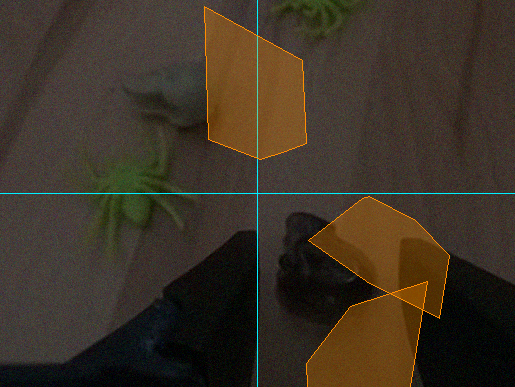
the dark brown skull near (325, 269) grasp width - 2.2 centimeters.
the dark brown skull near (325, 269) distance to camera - 10.9 centimeters.
